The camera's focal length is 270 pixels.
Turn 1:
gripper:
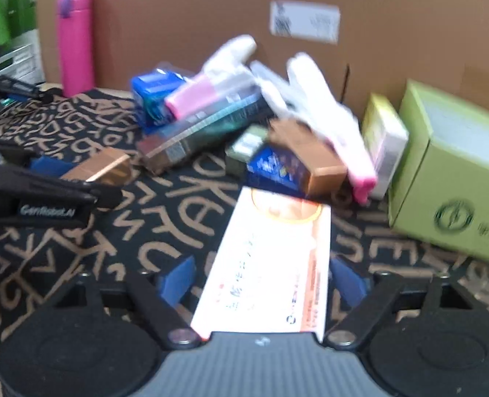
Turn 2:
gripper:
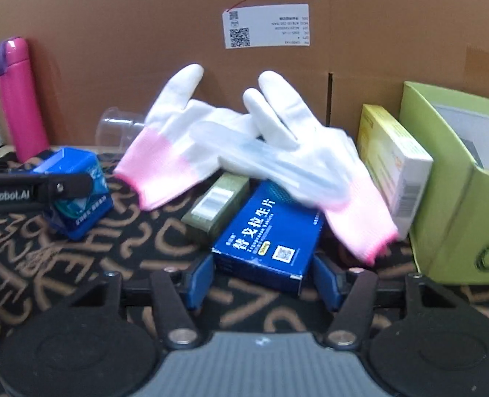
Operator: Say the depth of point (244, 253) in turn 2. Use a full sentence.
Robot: Seen from the camera, point (244, 253) in turn 2 lies at a depth of 15.5 cm.
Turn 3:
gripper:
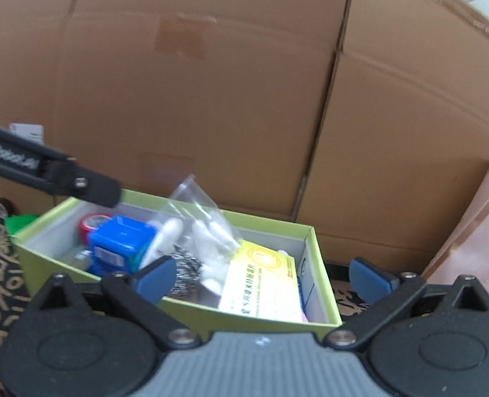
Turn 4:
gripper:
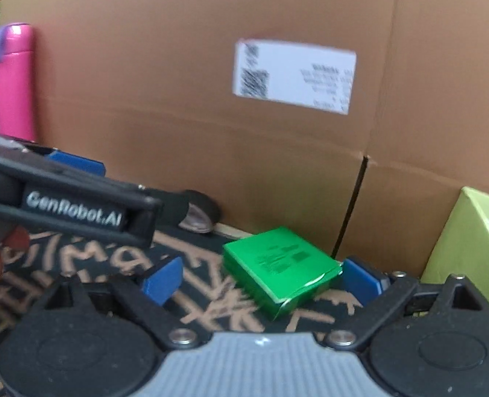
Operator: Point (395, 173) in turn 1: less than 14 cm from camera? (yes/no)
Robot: no
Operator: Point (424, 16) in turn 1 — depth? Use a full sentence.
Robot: Point (424, 16) in turn 1 is at a depth of 20.2 cm.
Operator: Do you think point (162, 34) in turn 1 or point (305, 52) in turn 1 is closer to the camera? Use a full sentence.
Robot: Of point (305, 52) in turn 1 and point (162, 34) in turn 1, the one nearer the lens is point (305, 52) in turn 1.
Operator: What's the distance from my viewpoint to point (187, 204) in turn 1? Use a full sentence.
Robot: The z-distance from the camera to point (187, 204) in turn 1 is 21.6 cm.
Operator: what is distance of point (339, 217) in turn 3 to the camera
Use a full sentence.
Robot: The scene depth at point (339, 217) in turn 3 is 39.0 cm.
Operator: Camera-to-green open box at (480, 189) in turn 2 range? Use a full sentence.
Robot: The depth of the green open box at (480, 189) in turn 2 is 9.7 cm.
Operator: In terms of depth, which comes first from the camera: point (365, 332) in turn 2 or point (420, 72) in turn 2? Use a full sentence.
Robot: Between point (365, 332) in turn 2 and point (420, 72) in turn 2, the one more in the foreground is point (365, 332) in turn 2.
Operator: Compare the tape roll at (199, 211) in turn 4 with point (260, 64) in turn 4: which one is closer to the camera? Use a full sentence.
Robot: Between the tape roll at (199, 211) in turn 4 and point (260, 64) in turn 4, the one more in the foreground is point (260, 64) in turn 4.
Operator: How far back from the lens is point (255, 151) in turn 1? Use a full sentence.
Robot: The depth of point (255, 151) in turn 1 is 24.3 cm.
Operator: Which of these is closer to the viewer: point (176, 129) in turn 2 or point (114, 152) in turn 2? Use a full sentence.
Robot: Of point (176, 129) in turn 2 and point (114, 152) in turn 2, the lower depth value goes to point (176, 129) in turn 2.
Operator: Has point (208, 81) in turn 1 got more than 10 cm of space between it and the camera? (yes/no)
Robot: yes
